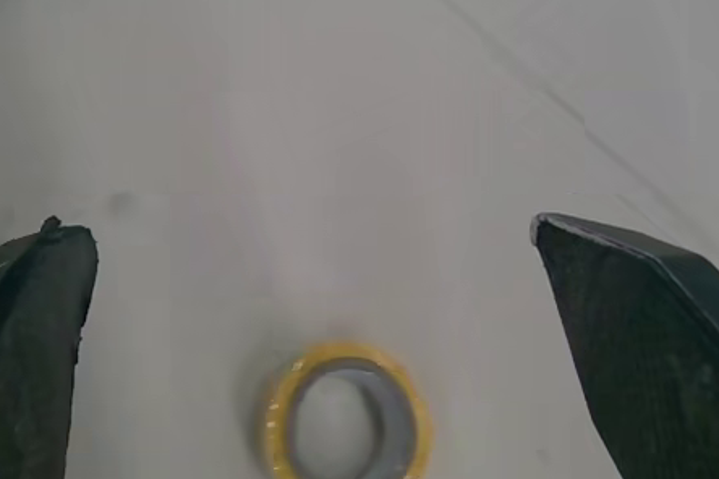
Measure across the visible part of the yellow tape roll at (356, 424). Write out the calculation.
Actual size ≈ 4.6 cm
Endpoints: (269, 468), (417, 394)
Size in the image = √((417 − 269)² + (468 − 394)²) = 165 px
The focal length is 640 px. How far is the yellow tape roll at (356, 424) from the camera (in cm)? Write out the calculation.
Depth = focal length × actual size / size in the image = 640 × 4.6 / 165 = 17.8 cm
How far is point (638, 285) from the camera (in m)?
0.073
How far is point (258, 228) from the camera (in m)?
0.198
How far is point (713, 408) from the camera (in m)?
0.061
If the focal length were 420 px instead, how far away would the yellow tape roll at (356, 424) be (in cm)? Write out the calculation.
Depth = focal length × actual size / size in the image = 420 × 4.6 / 165 = 11.7 cm
